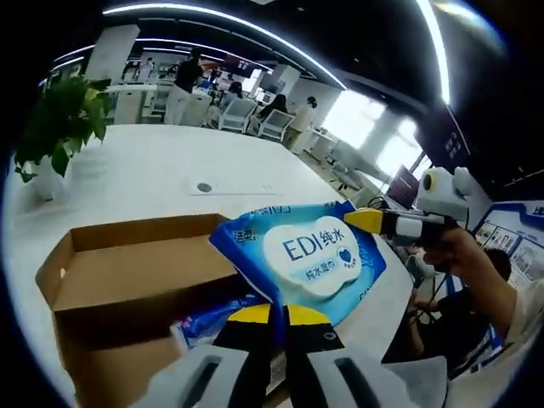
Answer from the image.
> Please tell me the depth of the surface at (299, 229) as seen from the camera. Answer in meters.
I'd estimate 0.153m.
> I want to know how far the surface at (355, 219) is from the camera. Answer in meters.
0.197m or so.
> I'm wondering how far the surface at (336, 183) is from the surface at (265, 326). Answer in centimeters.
It's about 334.3cm.
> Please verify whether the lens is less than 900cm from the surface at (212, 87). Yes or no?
yes
